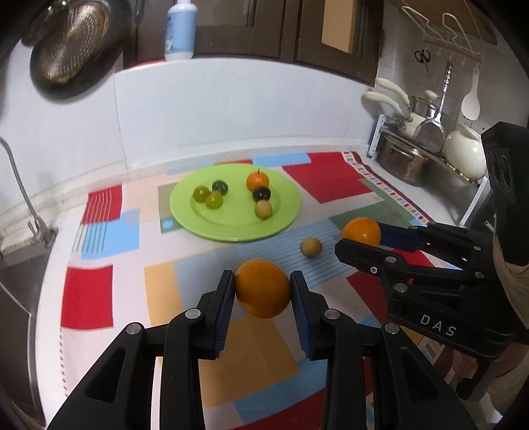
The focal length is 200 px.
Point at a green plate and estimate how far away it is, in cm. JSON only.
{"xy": [284, 215], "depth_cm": 30.9}
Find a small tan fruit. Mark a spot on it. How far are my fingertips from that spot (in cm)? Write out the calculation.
Where the fingertips would meet: at (261, 277), depth ≈ 13.1 cm
Small tan fruit: at (311, 247), depth ≈ 25.8 cm
Forward = object depth - fingertip depth = 25.8 - 13.1 = 12.7 cm
Right of the fingertips ≈ 6.4 cm
Down from the fingertips ≈ -0.5 cm
Straight-line distance = sqrt(forward^2 + right^2 + down^2) = sqrt(12.7^2 + 6.4^2 + (-0.5)^2) = 14.2 cm
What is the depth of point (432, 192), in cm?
50.6
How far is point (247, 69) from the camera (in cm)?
32.3
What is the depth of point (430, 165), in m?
0.451
